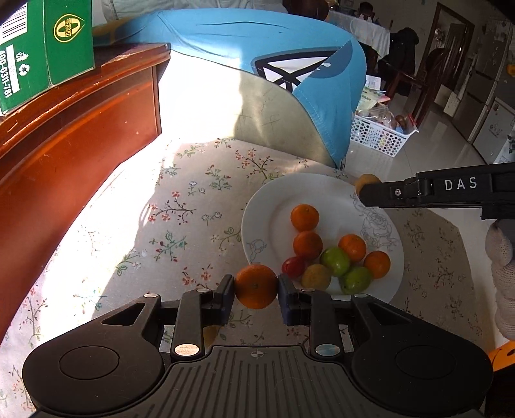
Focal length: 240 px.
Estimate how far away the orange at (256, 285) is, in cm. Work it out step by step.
Actual size ≈ 2.7 cm
Endpoints: (256, 264), (256, 309)
Apparent size = 309 − 264 = 45 px
Distance = focal length × actual size ÷ apparent size = 240 × 2.7 ÷ 45 = 14.4 cm
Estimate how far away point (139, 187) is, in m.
0.292
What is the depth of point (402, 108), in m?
1.878
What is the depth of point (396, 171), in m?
1.063
